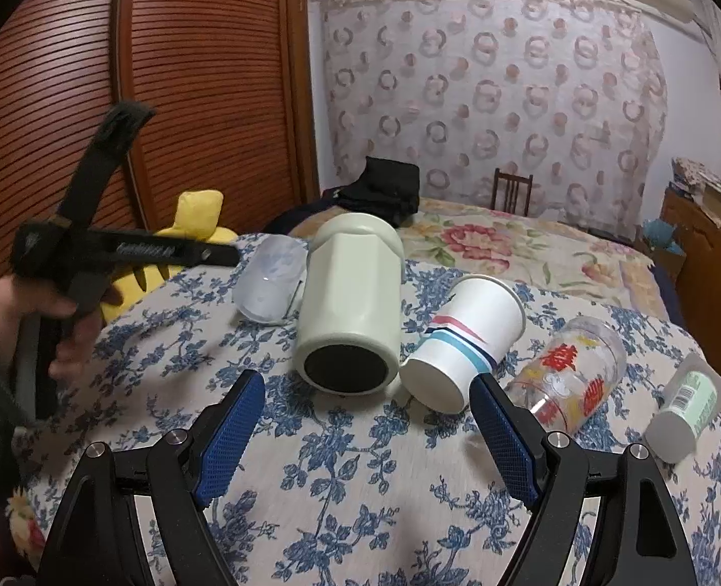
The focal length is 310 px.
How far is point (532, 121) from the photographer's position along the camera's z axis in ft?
4.73

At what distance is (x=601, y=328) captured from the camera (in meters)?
0.17

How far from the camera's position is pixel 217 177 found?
89.4 cm

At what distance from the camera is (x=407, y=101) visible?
171.1cm

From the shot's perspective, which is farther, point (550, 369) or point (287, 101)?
point (287, 101)

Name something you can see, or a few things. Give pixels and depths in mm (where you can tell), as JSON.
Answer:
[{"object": "blue-flowered cloth", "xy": [355, 461], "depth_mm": 174}, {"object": "large cream tumbler", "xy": [348, 315], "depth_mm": 186}, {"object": "small white-green bottle", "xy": [689, 413]}, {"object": "slatted wooden wardrobe", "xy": [188, 87], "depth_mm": 671}, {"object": "printed glass", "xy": [570, 378]}]

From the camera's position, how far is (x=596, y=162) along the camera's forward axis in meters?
1.34

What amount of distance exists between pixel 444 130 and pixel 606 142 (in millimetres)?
1046

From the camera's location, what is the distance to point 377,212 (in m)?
1.13

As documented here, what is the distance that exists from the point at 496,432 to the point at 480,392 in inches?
0.74

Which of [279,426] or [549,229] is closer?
[279,426]

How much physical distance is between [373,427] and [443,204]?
1.26 m

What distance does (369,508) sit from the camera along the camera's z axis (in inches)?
5.80

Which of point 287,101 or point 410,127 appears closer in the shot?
point 287,101

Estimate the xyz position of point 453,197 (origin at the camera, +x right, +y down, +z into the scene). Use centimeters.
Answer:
(61.1, -63.5, 193.3)

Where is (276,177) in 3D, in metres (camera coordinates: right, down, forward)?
(-0.338, -0.458, 1.152)

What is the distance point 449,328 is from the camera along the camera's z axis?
0.19 meters

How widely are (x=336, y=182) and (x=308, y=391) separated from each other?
223.8 centimetres
